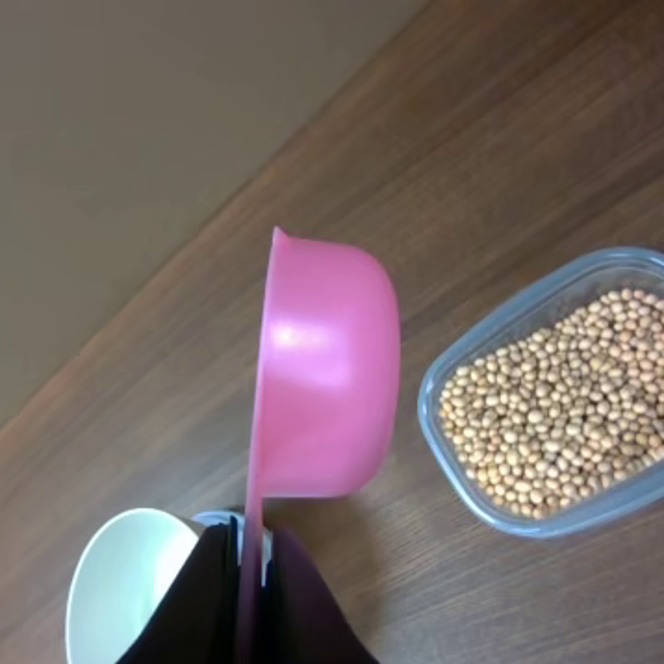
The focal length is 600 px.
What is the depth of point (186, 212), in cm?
60.2
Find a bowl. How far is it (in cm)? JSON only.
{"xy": [611, 269], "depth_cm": 32.1}
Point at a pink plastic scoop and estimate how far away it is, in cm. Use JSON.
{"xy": [329, 351], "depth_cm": 9.5}
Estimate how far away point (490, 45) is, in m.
0.466
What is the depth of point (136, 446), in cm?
61.5
